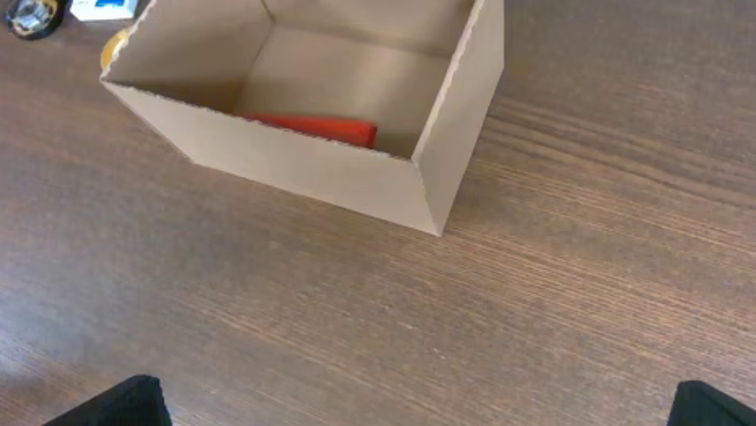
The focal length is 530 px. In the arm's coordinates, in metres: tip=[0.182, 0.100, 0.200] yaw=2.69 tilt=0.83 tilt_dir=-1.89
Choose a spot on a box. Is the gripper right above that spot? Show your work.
Box: pixel (317, 17)
Spot straight below the gripper: (474, 421)
Offset right in the image ≈ -0.110 m
Offset up in the image ≈ 0.286 m
Image right, in the arm's axes = (cos(yaw), sin(yaw)) = (cos(2.69), sin(2.69)) = (-0.900, 0.436)
Image up, in the arm's axes = (-sin(yaw), cos(yaw)) = (-0.436, -0.900)
Move = offset right * image right + offset up * image up = -0.110 * (-0.900, 0.436) + 0.286 * (-0.436, -0.900) = (-0.026, -0.305) m
Target = tip + move = (0.182, 0.100) + (-0.026, -0.305) = (0.156, -0.205) m
Length of the move = sqrt((-0.026)^2 + (-0.305)^2) = 0.306 m
Lined up (within 0.02 m)? 0.306 >= 0.02, so no
